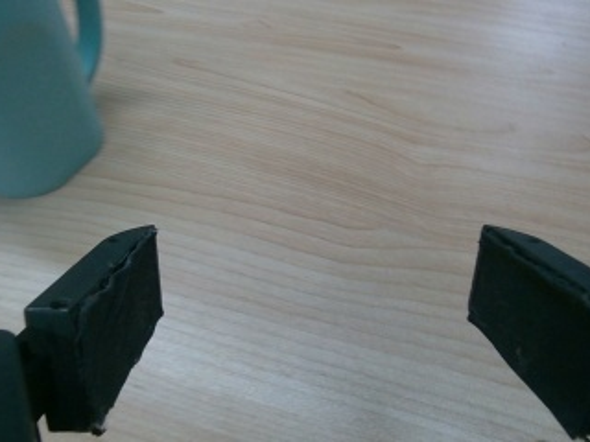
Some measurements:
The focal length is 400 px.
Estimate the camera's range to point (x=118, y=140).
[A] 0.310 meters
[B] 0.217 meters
[B] 0.217 meters

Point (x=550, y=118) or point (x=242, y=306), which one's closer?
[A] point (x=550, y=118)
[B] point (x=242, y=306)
[B] point (x=242, y=306)

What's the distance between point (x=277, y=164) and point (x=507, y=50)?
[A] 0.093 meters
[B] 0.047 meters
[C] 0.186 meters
[C] 0.186 meters

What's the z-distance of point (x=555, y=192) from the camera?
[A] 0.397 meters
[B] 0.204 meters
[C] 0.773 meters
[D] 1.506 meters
[B] 0.204 meters

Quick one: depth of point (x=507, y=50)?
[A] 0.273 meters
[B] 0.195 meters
[A] 0.273 meters

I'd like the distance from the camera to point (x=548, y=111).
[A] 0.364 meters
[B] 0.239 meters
[B] 0.239 meters

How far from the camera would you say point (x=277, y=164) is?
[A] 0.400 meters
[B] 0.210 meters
[B] 0.210 meters

